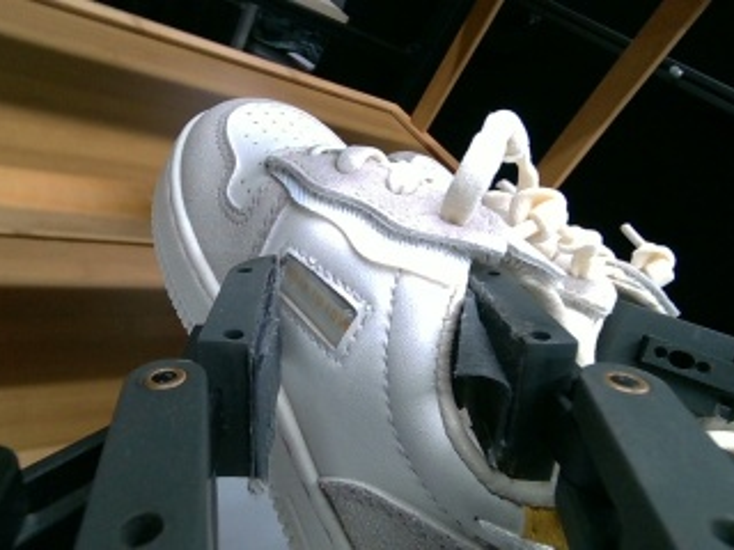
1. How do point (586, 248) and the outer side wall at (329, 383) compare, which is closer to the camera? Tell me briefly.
The nearer one is the outer side wall at (329, 383).
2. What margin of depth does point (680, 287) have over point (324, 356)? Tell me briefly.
Looks like 97.5 centimeters.
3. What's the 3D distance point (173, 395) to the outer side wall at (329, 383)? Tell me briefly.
It's about 3.3 centimeters.
